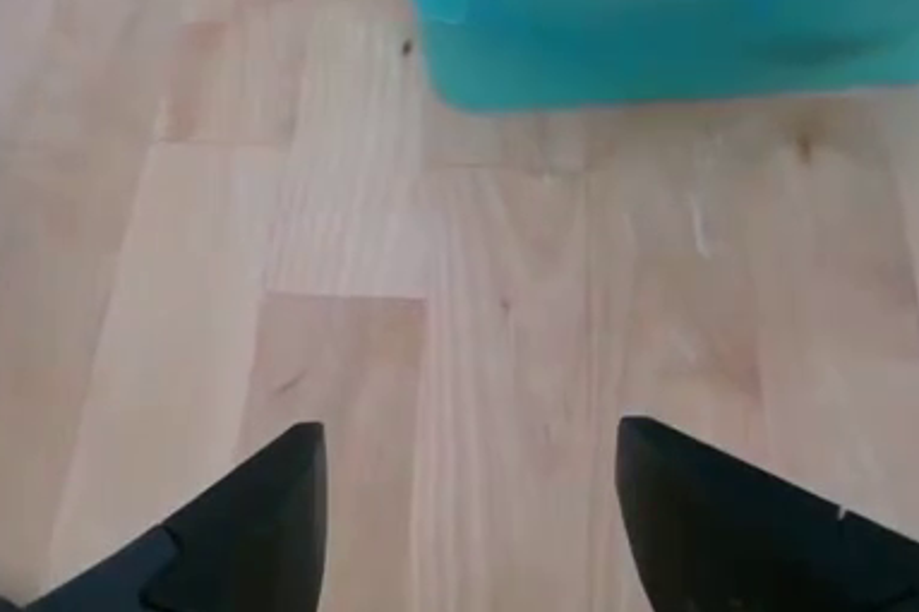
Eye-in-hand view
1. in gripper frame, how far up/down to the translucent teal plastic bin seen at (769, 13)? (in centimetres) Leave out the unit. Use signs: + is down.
-5.9
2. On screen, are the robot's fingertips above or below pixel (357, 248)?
below
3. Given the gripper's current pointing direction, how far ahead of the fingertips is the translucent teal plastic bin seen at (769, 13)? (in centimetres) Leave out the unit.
13.8
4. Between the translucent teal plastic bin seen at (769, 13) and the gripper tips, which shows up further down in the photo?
the gripper tips
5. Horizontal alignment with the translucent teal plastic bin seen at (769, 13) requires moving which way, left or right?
right
